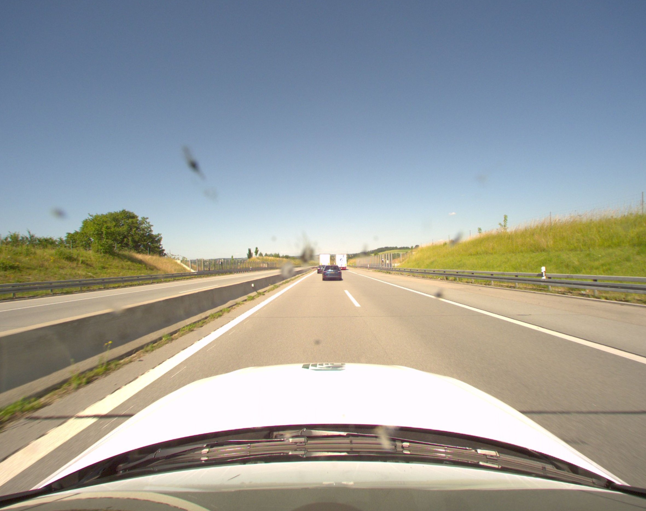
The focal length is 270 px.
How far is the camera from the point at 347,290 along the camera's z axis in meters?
14.8

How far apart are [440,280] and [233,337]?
20691 millimetres

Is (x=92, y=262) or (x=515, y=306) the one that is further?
(x=92, y=262)

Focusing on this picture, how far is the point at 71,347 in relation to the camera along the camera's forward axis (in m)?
3.70

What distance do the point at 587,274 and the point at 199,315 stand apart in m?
14.6

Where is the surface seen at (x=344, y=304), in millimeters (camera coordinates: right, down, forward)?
(803, 1807, 9899)

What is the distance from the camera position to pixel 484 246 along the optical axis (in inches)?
966

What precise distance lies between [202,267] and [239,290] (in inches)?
1320

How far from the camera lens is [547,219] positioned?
19.7 meters

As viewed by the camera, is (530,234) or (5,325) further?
(530,234)

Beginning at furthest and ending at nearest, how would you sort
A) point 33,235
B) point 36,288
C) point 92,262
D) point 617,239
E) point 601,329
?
point 33,235 → point 92,262 → point 36,288 → point 617,239 → point 601,329

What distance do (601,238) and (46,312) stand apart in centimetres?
2579

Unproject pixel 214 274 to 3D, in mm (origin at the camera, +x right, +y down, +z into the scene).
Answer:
(-17536, 3004, 42334)

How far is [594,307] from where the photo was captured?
28.4 ft

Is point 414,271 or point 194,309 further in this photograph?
point 414,271

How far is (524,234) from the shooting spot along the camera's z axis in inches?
811

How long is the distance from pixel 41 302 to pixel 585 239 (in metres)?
29.1

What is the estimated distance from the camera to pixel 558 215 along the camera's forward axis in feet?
62.4

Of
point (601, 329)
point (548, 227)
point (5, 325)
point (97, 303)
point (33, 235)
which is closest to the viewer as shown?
point (601, 329)

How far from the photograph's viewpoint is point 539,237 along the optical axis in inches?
695

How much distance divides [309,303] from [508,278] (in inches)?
465

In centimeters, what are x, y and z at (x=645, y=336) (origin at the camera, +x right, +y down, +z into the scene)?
(637, 158, 529)

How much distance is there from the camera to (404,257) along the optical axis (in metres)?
47.8
